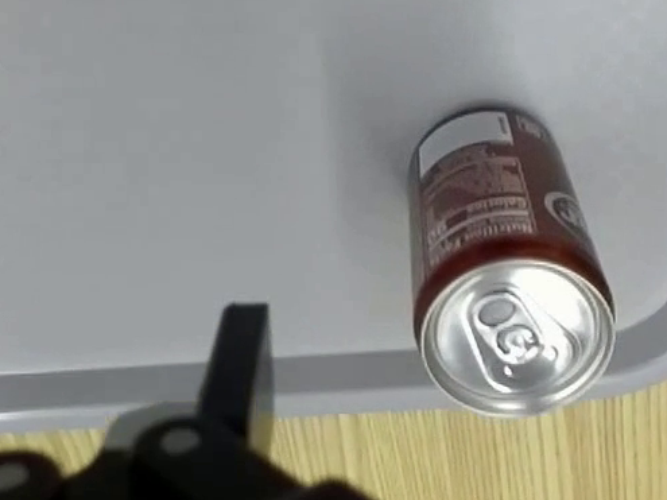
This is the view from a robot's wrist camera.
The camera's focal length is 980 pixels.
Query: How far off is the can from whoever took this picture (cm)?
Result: 28.4 cm
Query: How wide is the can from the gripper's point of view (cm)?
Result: 5.4 cm
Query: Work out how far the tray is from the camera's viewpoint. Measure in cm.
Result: 34.0 cm
